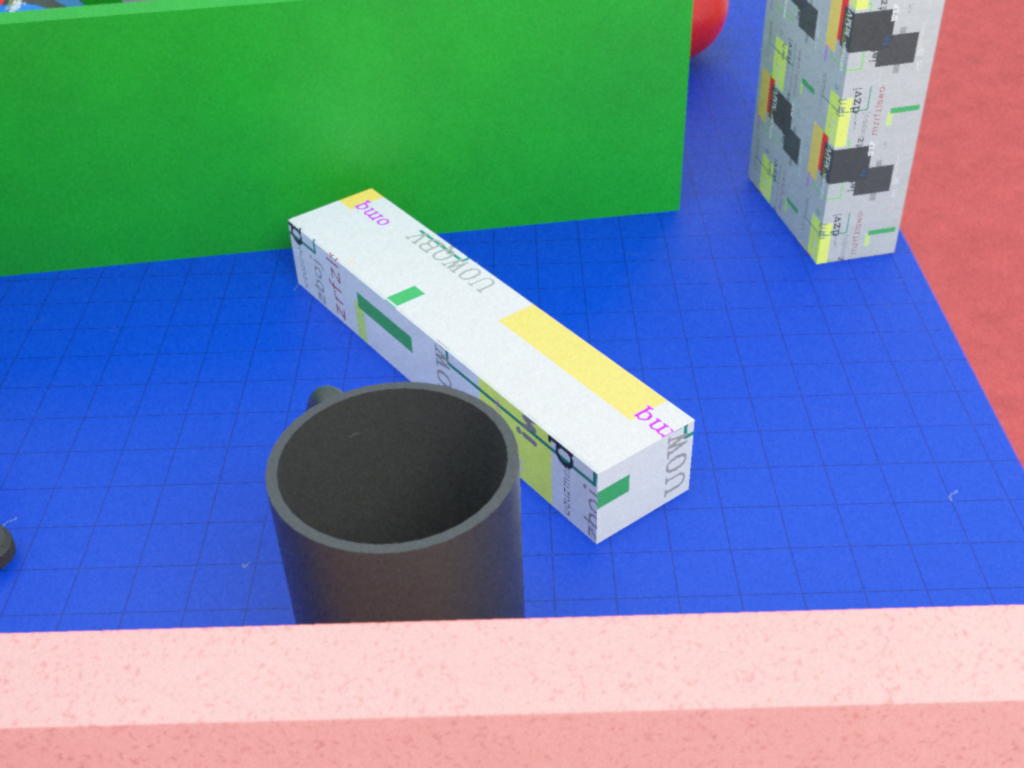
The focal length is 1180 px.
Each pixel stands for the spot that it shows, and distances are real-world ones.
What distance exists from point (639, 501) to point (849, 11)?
22.0cm

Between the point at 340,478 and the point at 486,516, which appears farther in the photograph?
the point at 340,478

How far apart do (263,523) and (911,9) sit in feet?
1.07

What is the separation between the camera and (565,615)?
38.9 centimetres

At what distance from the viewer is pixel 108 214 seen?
1.798 ft

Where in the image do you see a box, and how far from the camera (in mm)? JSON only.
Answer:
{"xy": [500, 359], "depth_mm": 441}

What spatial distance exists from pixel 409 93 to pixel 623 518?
0.23 metres

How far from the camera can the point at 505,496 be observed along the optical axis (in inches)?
11.90

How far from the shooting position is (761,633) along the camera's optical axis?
0.21 m

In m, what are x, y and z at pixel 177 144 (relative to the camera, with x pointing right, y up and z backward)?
(-0.150, 0.107, -0.531)

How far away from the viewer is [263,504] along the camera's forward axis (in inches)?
17.08

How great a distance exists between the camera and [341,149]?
544mm

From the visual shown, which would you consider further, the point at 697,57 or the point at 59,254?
the point at 697,57

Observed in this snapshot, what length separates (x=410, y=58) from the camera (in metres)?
0.52

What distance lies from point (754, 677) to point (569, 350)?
254mm

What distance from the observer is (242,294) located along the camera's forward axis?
542 millimetres

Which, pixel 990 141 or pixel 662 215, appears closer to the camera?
pixel 662 215

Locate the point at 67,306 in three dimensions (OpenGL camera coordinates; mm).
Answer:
(-202, 35, -539)
